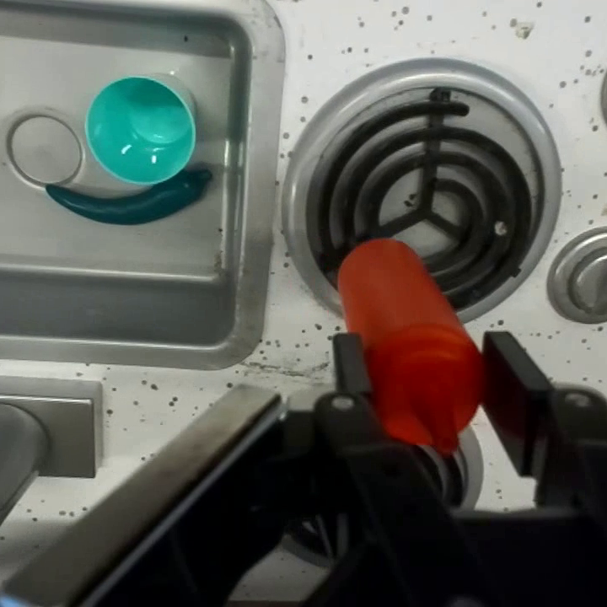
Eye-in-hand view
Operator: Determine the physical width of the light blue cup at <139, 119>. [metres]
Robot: Around 0.049 metres, I'd say.
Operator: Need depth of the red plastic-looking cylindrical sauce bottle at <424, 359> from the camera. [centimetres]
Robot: I'd estimate 15.9 centimetres.
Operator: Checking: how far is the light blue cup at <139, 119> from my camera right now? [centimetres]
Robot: Looks like 29.4 centimetres.
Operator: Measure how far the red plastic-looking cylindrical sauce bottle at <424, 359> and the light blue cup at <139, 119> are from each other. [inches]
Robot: Just about 8.1 inches.
